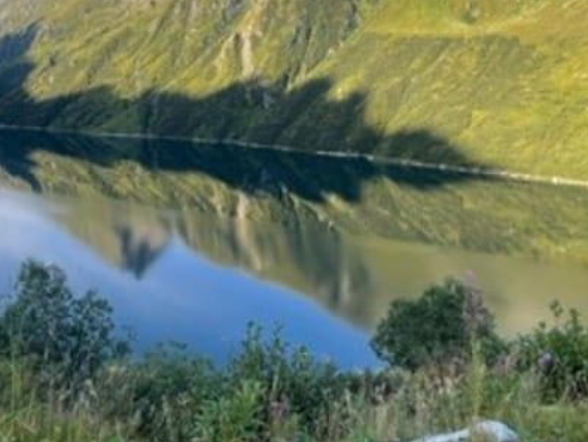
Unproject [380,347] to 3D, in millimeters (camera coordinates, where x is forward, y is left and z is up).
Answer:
(56889, -6271, -10182)

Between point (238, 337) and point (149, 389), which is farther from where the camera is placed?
point (238, 337)

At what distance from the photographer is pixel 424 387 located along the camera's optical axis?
11614mm

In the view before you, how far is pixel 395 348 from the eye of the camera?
5405 centimetres

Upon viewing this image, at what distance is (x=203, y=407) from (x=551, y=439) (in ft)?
14.9

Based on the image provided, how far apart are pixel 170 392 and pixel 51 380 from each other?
16.3 meters

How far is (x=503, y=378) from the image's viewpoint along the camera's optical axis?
11.8 m

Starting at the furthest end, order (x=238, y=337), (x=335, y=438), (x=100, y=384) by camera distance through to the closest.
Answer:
(x=238, y=337), (x=100, y=384), (x=335, y=438)

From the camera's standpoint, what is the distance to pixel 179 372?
30.9m

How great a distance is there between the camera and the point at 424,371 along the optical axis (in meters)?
13.6

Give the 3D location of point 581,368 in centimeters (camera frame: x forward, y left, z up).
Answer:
(1363, -502, -268)

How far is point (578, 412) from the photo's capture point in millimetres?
9749

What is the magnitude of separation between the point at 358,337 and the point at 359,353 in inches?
214

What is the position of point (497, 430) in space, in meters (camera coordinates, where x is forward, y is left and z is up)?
(8.55, -2.25, -2.44)

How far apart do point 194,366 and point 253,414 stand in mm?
21881

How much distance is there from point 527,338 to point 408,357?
34957 mm

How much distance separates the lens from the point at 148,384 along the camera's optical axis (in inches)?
1149

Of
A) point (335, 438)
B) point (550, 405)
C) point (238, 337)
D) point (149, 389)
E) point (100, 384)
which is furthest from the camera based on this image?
point (238, 337)

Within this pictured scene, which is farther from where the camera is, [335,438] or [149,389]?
[149,389]

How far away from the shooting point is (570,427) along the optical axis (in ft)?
29.7

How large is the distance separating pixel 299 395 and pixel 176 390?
9189 millimetres

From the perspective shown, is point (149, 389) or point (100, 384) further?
point (149, 389)

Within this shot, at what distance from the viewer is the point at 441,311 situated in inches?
2124
